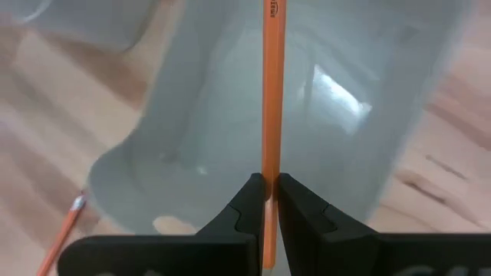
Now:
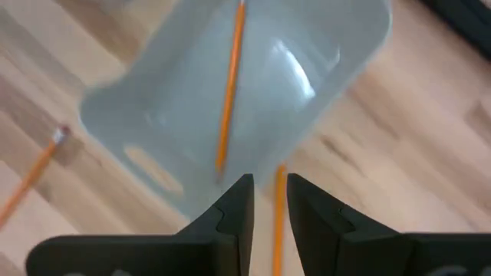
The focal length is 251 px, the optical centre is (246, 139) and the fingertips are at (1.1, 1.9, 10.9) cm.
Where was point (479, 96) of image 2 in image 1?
out of view
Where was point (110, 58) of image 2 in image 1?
[124, 108]
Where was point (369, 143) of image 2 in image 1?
[474, 174]
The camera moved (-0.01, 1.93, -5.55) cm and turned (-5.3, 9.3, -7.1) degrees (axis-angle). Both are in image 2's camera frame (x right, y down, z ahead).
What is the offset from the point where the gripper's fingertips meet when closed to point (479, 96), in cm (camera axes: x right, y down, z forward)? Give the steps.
Match in image 1: out of view, so can't triangulate
Depth by eye: about 22.3 cm
Right of the camera: about 21.0 cm
Down from the camera: about -3.9 cm
From the fingertips = (right, down, depth) - fingertips = (21.0, -3.9, 22.3) - (1.1, 1.9, 10.9) = (19.9, -5.8, 11.4) cm
Would closing now pinch that exact spot? no
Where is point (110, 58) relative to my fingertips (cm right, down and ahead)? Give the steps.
Match in image 1: (124, 108)
Lens distortion: small
Corrected for the turn = (124, 108) rotated by (5.3, -9.3, 7.1) degrees = (73, 60)
Disparity in x = 73 - 110 = -37 px
Pixels from centre = 73 - 246 = -173 px
Depth = (focal length * move right - pixels from centre * move ahead) / disparity = (251 * (-0.01) - (-173) * (-5.55)) / (-37) = (-2.51 - 960.15) / (-37) = -962.66 / (-37) = 26.0 cm
Right of the camera: about -14.4 cm
Down from the camera: about -8.5 cm
From the fingertips = (right, down, depth) - fingertips = (-14.4, -8.5, 26.0) - (1.1, 1.9, 10.9) = (-15.5, -10.4, 15.1) cm
Would closing now pinch that exact spot? no
